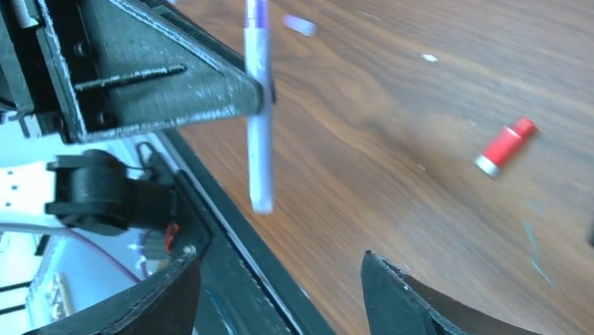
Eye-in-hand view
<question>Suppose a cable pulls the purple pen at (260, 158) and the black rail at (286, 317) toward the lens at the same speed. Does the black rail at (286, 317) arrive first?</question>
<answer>no</answer>
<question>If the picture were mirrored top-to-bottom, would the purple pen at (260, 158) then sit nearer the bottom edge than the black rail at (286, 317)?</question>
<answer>yes</answer>
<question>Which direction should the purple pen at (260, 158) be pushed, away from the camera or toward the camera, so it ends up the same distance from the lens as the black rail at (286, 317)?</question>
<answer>away from the camera</answer>
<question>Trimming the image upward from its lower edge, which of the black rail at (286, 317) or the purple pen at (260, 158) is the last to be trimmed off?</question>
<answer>the purple pen</answer>
